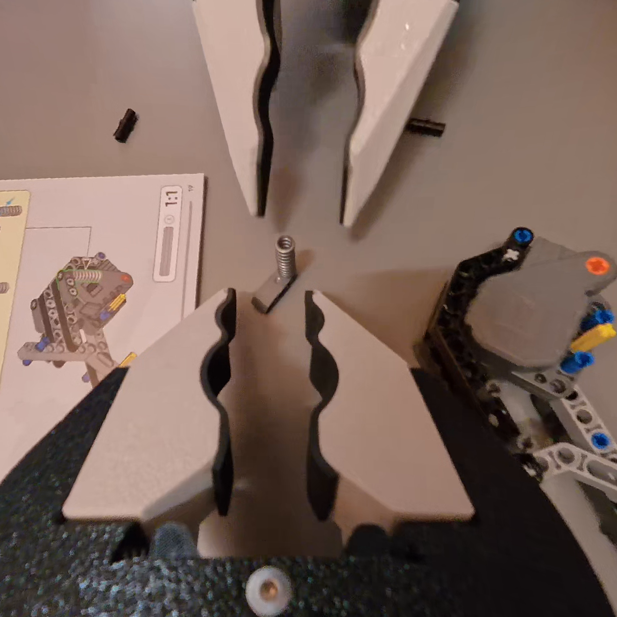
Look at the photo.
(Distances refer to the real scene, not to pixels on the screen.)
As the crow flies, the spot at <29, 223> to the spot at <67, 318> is 2.1 inches.
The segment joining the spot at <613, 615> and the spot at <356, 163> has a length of 4.7 inches.
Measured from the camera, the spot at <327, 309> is 4.8 inches away.
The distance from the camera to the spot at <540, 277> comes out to 5.3 inches.
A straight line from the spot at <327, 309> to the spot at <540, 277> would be 2.9 inches long.
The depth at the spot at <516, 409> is 6.0 inches.
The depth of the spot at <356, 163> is 5.0 inches.
